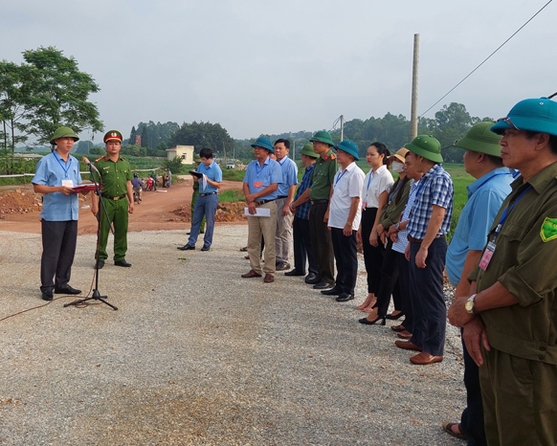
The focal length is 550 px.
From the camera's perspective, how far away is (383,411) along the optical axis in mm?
3755

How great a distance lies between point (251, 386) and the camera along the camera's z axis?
4078 mm

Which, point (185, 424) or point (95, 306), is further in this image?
point (95, 306)

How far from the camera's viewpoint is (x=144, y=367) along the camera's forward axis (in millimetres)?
4347

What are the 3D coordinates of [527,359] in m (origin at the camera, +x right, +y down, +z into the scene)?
(0.97, 0.53, 2.19)

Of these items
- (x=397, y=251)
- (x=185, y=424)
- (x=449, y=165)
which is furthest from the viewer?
(x=449, y=165)

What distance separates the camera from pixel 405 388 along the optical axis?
4.17m

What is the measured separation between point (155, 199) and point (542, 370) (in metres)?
25.3

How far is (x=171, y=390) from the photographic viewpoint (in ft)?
13.0

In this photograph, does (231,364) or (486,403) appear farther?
(231,364)

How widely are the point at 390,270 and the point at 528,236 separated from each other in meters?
3.37

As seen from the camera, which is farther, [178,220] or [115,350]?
[178,220]

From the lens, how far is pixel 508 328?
7.36 feet

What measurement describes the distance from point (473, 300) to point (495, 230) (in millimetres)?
357

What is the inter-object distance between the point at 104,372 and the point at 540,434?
3.12 m

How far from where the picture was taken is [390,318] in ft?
19.8

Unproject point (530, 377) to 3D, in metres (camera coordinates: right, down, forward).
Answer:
(0.98, 0.60, 2.20)

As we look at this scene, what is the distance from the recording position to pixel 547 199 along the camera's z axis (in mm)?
2149

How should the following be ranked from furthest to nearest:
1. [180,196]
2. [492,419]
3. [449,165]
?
[449,165] → [180,196] → [492,419]

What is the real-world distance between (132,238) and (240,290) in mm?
5503

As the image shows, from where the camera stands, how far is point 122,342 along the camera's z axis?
4.94 meters

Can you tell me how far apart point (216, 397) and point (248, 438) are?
0.61 m

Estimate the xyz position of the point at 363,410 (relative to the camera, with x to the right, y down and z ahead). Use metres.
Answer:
(0.56, 1.25, 3.76)
